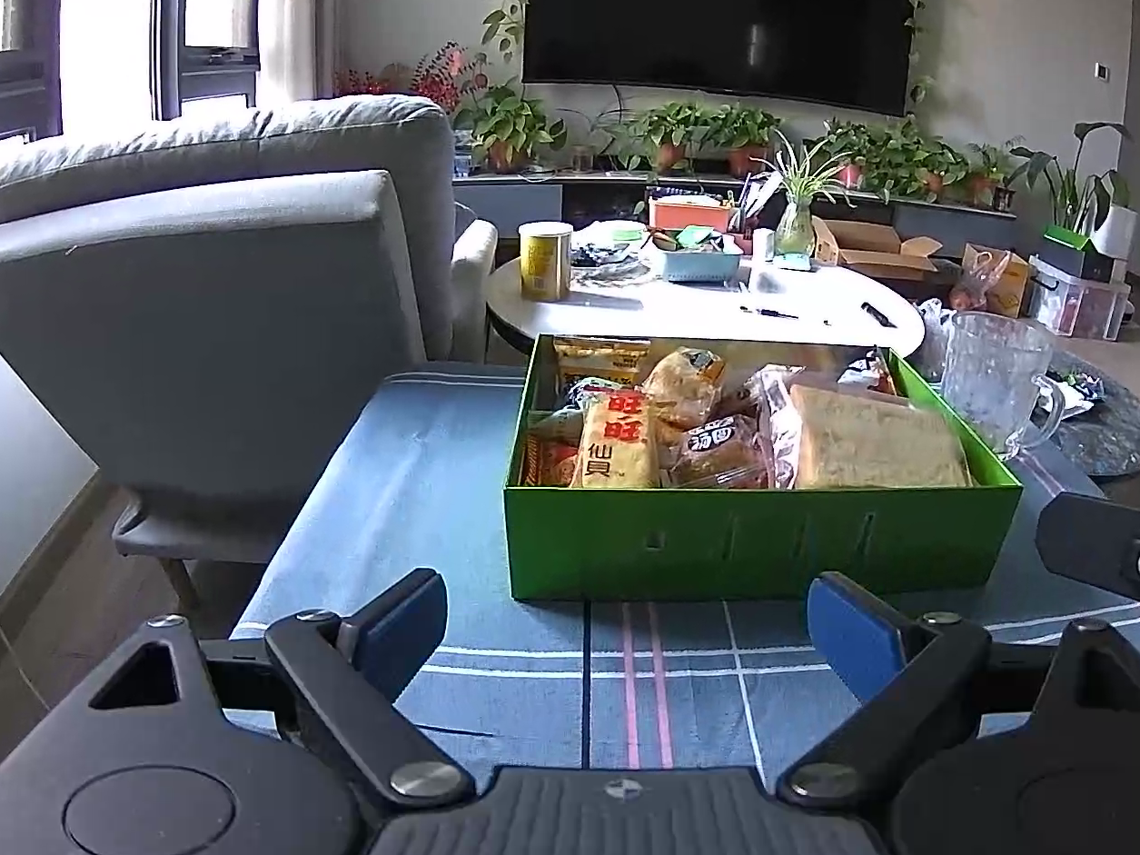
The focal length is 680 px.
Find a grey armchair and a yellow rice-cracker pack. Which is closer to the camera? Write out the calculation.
Grey armchair: at (197, 269), depth ≈ 52.5 cm
Yellow rice-cracker pack: at (617, 446), depth ≈ 34.8 cm
Depths: 34.8 < 52.5
Answer: yellow rice-cracker pack
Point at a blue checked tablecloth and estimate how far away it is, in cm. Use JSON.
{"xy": [406, 469], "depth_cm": 43.9}
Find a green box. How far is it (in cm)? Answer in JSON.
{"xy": [760, 541], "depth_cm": 32.6}
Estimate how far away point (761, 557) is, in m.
0.330
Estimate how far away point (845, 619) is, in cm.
11.6
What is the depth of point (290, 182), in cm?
53.3
